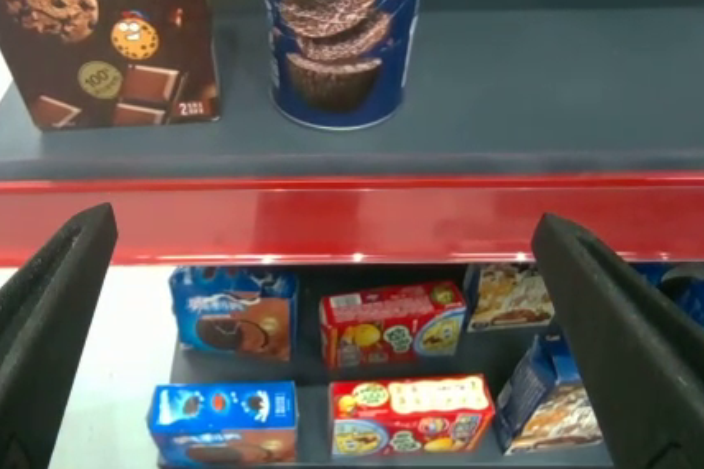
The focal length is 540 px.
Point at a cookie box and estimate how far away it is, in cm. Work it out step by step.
Pixel: (397, 415)
Opposite edges: (332, 420), (492, 412)
Apparent size = √((492 − 332)² + (420 − 412)²) = 160 px
Physical size ≈ 14.3 cm
Distance from the camera = focal length × physical size / apparent size = 540 × 14.3 / 160 = 48.3 cm
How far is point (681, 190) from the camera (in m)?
0.230
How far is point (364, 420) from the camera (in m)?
0.475
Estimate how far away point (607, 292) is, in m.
0.098
